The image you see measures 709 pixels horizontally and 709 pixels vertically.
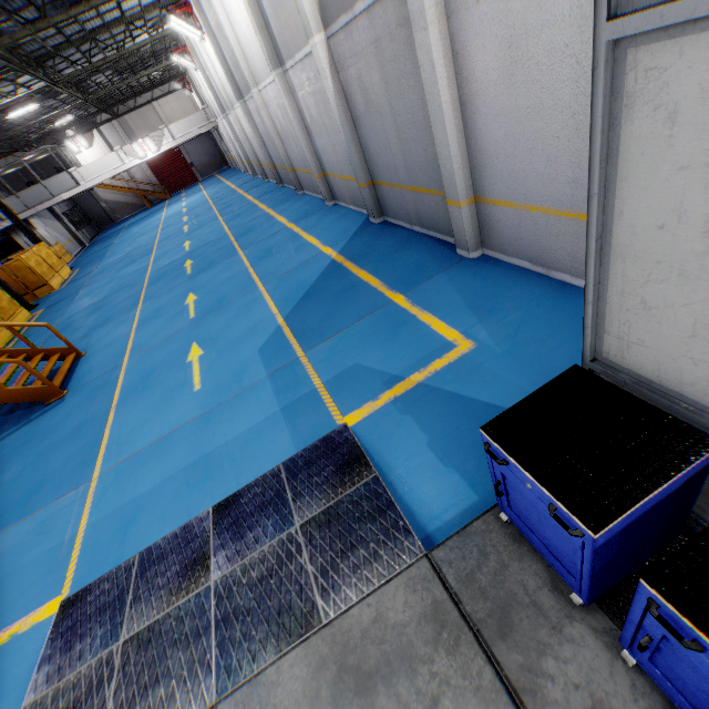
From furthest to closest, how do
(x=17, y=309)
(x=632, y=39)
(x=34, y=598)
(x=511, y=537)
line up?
(x=17, y=309), (x=34, y=598), (x=511, y=537), (x=632, y=39)

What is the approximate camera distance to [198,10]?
15.0 meters

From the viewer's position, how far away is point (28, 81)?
19.7 m

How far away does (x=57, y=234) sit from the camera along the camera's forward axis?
3002 centimetres

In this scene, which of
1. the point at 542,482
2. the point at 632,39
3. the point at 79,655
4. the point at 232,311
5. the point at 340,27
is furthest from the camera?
the point at 232,311

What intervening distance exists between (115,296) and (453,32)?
14937 millimetres

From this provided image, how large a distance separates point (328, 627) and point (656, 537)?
7.90 feet

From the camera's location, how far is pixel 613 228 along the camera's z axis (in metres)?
1.88

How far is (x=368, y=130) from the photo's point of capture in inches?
313

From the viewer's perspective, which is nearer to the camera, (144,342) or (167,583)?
(167,583)

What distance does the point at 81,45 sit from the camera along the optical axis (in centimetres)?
1834

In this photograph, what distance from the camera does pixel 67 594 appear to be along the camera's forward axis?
4273mm

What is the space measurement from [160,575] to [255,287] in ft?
23.2

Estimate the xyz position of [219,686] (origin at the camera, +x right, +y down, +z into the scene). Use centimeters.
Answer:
(-107, 264, 282)

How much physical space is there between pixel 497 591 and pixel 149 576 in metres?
3.71

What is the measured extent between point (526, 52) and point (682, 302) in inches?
149

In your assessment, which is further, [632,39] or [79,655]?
[79,655]

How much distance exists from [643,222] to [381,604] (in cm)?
310

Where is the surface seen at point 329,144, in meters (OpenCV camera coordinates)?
(-0.73, -6.17, 10.42)

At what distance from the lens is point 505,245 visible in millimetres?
5945

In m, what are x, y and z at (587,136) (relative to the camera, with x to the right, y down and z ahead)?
(2.52, -2.36, 3.84)

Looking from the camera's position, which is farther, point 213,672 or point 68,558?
point 68,558

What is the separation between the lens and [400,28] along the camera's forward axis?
5.42 meters
